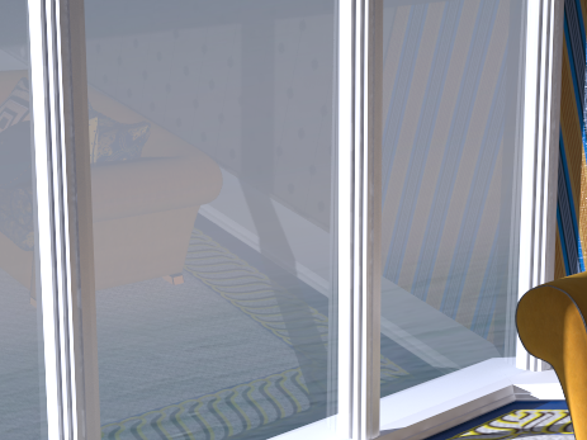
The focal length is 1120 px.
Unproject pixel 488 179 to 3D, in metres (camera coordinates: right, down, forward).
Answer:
(5.40, -1.13, 30.82)

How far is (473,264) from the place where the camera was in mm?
30828

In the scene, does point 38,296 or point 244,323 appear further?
point 244,323

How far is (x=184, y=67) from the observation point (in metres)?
28.1

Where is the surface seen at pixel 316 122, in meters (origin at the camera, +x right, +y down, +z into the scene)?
(0.60, -2.52, 29.21)

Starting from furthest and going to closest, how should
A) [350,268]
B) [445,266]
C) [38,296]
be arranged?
1. [445,266]
2. [38,296]
3. [350,268]

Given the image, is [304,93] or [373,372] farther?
[304,93]

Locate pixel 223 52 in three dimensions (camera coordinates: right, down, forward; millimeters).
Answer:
(-1711, -4175, 28504)

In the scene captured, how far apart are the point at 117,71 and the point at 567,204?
73.4ft

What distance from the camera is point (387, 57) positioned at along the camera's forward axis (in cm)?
2998

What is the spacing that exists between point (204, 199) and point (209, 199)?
131 mm

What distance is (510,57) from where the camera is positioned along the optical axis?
30890mm

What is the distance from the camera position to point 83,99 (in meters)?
4.10

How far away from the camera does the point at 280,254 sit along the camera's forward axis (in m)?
28.8

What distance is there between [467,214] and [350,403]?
84.5ft

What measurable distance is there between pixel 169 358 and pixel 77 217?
23.9 meters

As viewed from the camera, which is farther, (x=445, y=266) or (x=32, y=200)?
(x=445, y=266)

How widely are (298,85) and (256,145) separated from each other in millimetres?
1937

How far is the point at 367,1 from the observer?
497 cm

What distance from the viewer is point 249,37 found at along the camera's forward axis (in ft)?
94.3

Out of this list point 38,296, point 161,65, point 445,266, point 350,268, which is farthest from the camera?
point 445,266

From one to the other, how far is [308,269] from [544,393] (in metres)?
23.3

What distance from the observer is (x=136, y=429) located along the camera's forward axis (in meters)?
27.4
